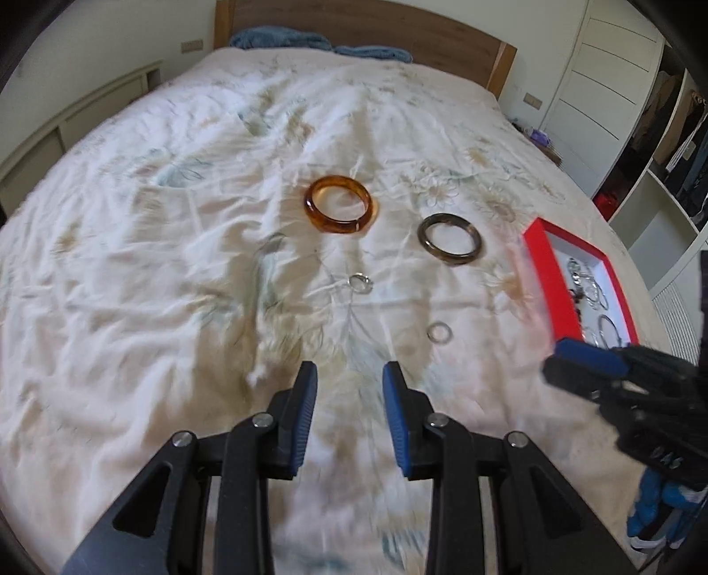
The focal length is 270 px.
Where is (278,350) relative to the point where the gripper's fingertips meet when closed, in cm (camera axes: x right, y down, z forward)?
(-5.1, 0.3, 5.7)

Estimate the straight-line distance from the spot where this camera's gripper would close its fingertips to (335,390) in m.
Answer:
0.059

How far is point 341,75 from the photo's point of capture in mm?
712

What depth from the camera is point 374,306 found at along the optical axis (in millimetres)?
227

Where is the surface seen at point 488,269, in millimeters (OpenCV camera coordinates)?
(153, -32, 274)

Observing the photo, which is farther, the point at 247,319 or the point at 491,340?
the point at 491,340

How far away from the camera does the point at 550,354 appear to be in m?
0.229

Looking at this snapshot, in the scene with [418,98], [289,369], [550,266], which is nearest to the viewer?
[289,369]

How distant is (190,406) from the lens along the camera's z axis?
0.134m

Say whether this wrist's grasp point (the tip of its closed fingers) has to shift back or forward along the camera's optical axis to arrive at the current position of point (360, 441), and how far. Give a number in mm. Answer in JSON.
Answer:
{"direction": "forward", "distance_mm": 33}

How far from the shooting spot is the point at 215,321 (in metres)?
0.173

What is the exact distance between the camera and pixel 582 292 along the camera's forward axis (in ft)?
0.955

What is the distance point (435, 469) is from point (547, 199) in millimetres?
593

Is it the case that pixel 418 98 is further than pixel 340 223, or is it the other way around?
pixel 418 98

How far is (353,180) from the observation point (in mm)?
292

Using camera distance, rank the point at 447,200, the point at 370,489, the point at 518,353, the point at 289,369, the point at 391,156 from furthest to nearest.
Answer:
the point at 391,156 > the point at 447,200 > the point at 518,353 > the point at 289,369 > the point at 370,489

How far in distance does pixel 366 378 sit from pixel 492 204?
12.95 inches

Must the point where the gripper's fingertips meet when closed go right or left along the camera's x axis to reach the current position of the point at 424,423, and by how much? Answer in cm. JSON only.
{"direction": "right", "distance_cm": 2.4}

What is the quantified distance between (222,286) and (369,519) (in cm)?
19.6

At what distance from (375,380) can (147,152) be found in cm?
51.1

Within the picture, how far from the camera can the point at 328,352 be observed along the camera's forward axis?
0.648ft

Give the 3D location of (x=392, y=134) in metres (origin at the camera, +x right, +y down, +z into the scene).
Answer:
(0.078, -0.304, 0.435)

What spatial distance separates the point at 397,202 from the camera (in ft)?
1.023

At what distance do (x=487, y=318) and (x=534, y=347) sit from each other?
0.064 metres

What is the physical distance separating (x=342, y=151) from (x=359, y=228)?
0.436 ft

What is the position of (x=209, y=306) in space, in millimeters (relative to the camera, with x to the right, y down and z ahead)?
(-101, 6, 176)

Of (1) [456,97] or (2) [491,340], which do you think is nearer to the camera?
(2) [491,340]
